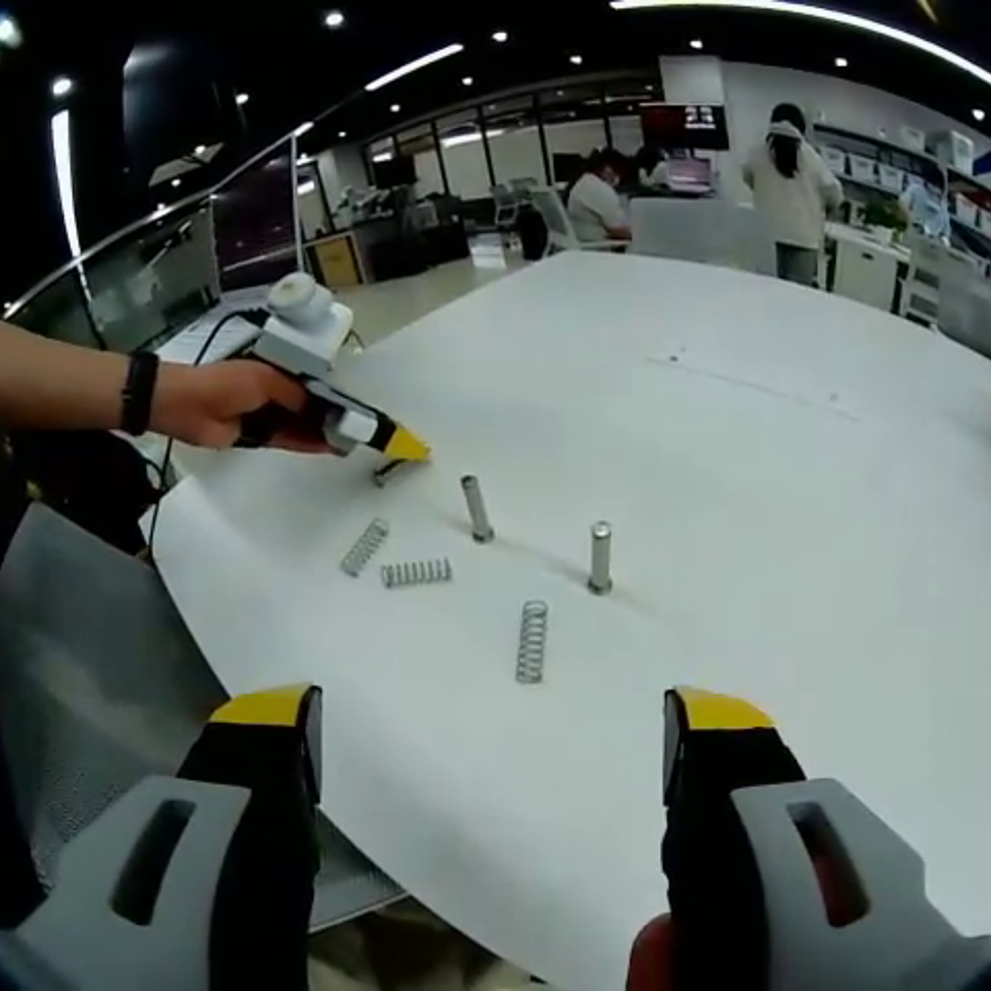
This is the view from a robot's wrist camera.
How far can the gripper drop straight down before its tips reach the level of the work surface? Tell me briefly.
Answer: The tips are 4.7 inches up.
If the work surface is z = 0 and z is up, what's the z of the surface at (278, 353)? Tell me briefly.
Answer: It's 6.3 inches up.
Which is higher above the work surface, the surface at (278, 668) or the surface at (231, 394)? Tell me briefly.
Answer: It's the surface at (231, 394).
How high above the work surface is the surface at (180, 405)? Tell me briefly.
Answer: Its height is 6.4 inches.
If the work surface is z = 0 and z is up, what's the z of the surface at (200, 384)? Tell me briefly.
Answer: Its height is 6.7 inches.
